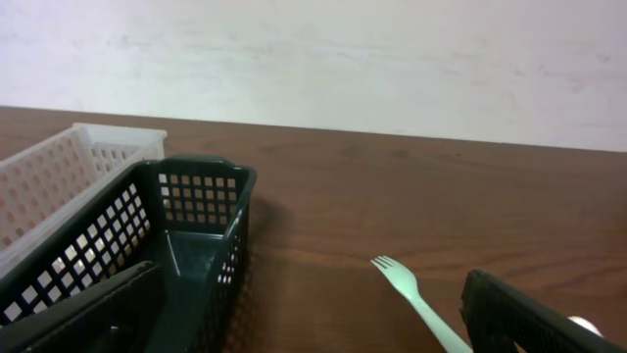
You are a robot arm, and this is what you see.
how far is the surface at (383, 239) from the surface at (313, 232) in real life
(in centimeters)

approx. 7.9 centimeters

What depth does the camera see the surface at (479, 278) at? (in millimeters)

approx. 86 millimeters

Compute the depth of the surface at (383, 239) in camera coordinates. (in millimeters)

approx. 361 millimeters

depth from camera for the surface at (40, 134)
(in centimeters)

approx. 56.1 centimeters

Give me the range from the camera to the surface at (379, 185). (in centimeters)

approx. 45.6 centimeters

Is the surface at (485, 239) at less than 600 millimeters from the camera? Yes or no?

yes

